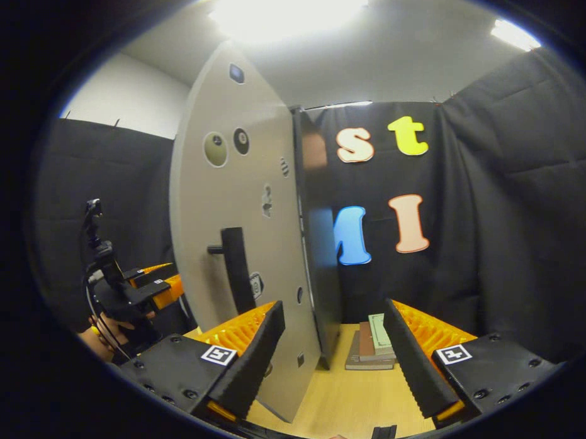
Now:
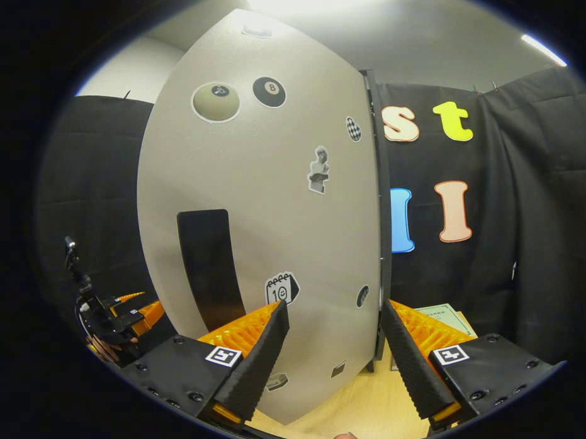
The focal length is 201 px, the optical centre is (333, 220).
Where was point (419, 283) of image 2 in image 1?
[380, 293]
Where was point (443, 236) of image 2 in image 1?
[399, 247]
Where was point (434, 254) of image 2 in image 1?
[392, 265]
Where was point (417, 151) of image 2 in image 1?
[372, 170]
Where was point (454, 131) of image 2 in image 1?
[409, 146]
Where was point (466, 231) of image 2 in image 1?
[422, 241]
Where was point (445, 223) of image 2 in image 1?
[401, 235]
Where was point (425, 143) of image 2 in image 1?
[380, 161]
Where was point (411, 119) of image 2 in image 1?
[366, 139]
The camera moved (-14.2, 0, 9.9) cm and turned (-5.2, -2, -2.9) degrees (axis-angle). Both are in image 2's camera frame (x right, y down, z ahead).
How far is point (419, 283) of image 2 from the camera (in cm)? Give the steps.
Same point in image 1: (380, 293)
Lens distortion: too large to triangulate
Estimated depth ≈ 78.0 cm
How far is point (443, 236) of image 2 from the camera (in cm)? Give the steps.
Same point in image 1: (399, 247)
Lens distortion: too large to triangulate
Estimated depth ≈ 76.1 cm
